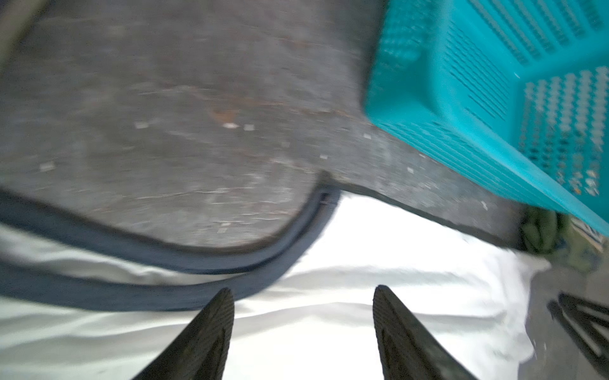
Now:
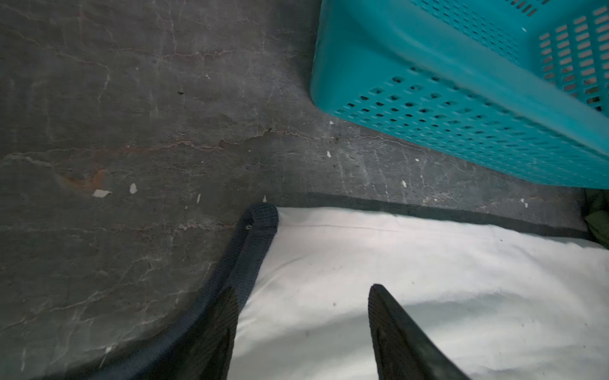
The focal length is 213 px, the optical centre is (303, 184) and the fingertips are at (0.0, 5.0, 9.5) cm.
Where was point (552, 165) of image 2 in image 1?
[508, 184]
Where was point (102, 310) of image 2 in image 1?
[225, 199]
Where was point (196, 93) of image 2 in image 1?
[293, 71]
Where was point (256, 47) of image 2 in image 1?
[334, 46]
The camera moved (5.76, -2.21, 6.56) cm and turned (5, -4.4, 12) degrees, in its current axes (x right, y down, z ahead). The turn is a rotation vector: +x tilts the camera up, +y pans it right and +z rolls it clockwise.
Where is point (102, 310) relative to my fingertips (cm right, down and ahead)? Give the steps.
In image 1: (225, 199)
Lens distortion: small
Corrected for the turn = (225, 199) rotated by (-5, 4.4, -12) degrees = (249, 231)
Shift in x = 249 - 102 = 147 px
Pixels from centre = 249 - 303 = -54 px
Depth = (focal length × move right - pixels from centre × move ahead) / shift = (213 × 5.76 - (-54) × 6.56) / 147 = (1226.88 - (-354.24)) / 147 = 1581.12 / 147 = 10.8 cm
Right of the camera ≈ -10.2 cm
Down from the camera ≈ 6.1 cm
From the fingertips = (right, down, depth) - fingertips = (-10.2, 6.1, 10.8) - (0.0, 5.0, 9.5) = (-10.2, 1.1, 1.3) cm
Between the fingers? no
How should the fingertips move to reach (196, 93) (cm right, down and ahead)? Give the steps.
In image 1: (293, 71)
Lens distortion: small
Corrected for the turn = (293, 71) rotated by (-5, 4.4, -12) degrees = (289, 97)
Shift in x = 289 - 196 = 93 px
Pixels from centre = 289 - 303 = -14 px
Depth = (focal length × move right - pixels from centre × move ahead) / shift = (213 × 5.76 - (-14) × 6.56) / 93 = (1226.88 - (-91.84)) / 93 = 1318.72 / 93 = 14.2 cm
Right of the camera ≈ -7.1 cm
Down from the camera ≈ -5.7 cm
From the fingertips = (right, down, depth) - fingertips = (-7.1, -5.7, 14.2) - (0.0, 5.0, 9.5) = (-7.1, -10.7, 4.7) cm
Between the fingers? no
